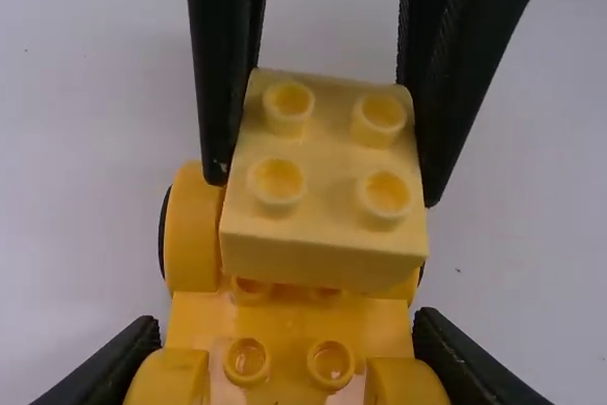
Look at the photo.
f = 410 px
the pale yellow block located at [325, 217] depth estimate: 6.6 cm.
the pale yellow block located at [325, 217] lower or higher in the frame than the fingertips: Higher.
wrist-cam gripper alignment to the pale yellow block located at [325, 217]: 0.7 cm to the right, 3.9 cm up.
